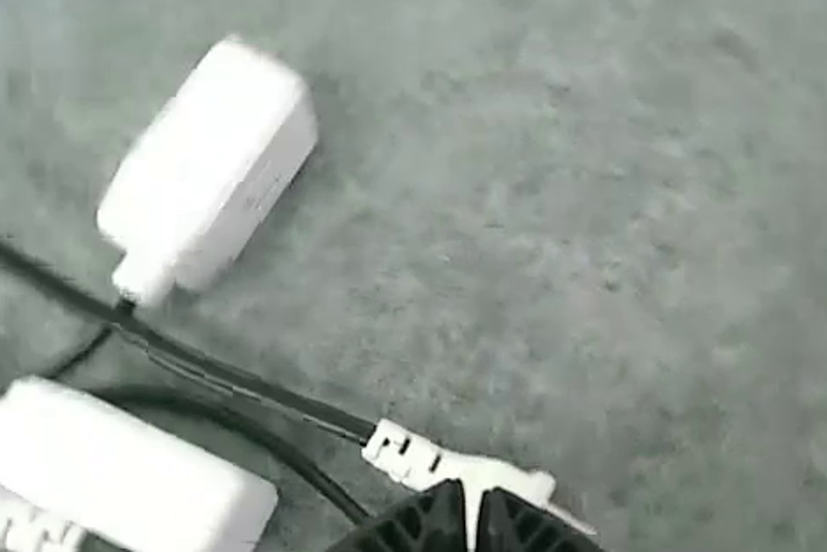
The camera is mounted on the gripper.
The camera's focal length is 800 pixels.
What is the length of the white plug located at <207, 171> at its widest or tallest, whichever is longer (centimetres)? -> Maybe 6 cm.
